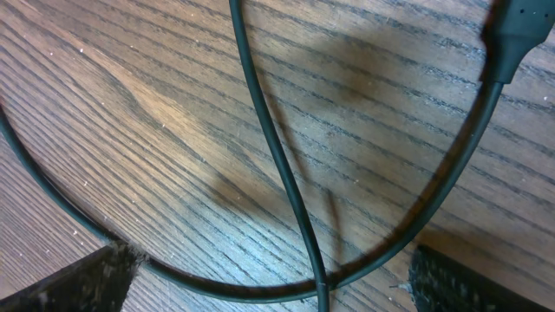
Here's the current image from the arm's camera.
(1) I want to know how far the plug is from the camera. Answer in a sentence.
Solution: Measured from the camera, the plug is 0.074m away.
(2) quick check: the plug left or right of the tool tip
Answer in a sentence.
Solution: Aligning the TCP with the plug requires a shift to the right.
